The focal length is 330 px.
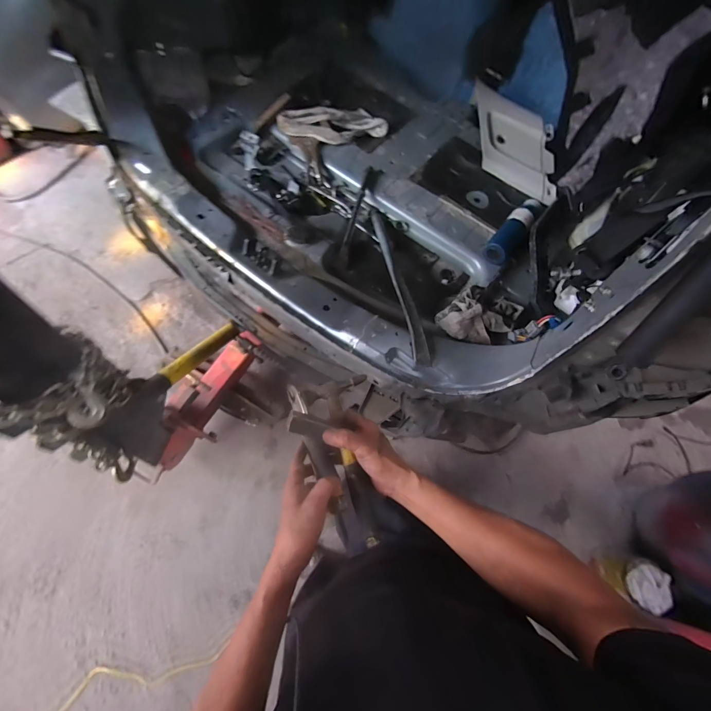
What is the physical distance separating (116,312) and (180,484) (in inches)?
33.89

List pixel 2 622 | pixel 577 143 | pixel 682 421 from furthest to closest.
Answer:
1. pixel 682 421
2. pixel 2 622
3. pixel 577 143

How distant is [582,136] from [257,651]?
1.381 m

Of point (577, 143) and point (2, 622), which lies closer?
point (577, 143)

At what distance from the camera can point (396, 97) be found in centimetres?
114.4

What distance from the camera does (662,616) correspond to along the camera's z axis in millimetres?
1080

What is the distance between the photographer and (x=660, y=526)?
120.9 cm

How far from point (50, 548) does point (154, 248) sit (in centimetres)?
113.9

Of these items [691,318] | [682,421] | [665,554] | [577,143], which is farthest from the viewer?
[682,421]

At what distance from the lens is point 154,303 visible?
1560 millimetres

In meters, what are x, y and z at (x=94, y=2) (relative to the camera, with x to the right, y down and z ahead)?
(-0.562, -0.762, 0.706)

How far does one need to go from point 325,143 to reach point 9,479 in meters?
1.692

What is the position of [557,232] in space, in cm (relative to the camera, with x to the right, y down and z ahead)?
(55.4, -33.7, 89.8)

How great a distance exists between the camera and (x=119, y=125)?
826 mm

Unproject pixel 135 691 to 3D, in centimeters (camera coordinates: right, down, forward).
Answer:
(-71.4, 108.9, 106.0)

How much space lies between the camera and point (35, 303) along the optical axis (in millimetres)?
1543

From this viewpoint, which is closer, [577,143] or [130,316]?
[577,143]

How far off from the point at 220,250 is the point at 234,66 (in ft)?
2.419

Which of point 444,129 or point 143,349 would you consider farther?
point 143,349

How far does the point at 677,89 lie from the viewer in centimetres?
81.0

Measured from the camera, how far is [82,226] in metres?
1.705

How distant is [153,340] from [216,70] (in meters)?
1.072

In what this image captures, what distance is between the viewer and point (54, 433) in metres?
0.653
